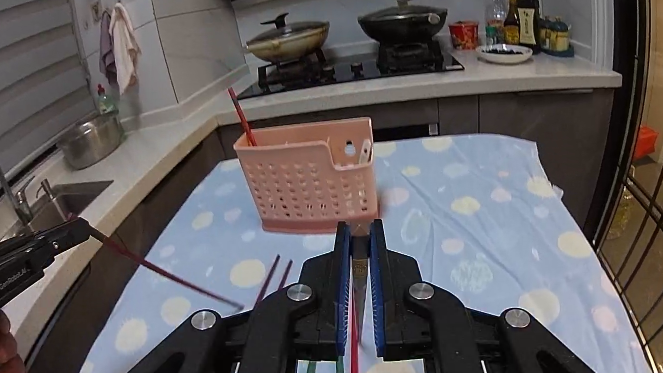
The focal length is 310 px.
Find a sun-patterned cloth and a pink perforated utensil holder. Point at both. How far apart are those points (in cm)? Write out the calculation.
Sun-patterned cloth: pixel (474, 206), depth ≈ 44.3 cm
Pink perforated utensil holder: pixel (307, 178), depth ≈ 40.2 cm
Difference in the image plane ≈ 24.5 cm
Depth difference = 44.3 - 40.2 = 4.1 cm
Distance = sqrt(difference in the image plane^2 + depth difference^2) = sqrt(24.5^2 + 4.1^2) = 24.8 cm
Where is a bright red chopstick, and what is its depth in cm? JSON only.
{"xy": [354, 335], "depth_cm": 28.3}
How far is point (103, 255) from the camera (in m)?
0.431
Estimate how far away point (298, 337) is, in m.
0.064
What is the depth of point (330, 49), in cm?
134.5
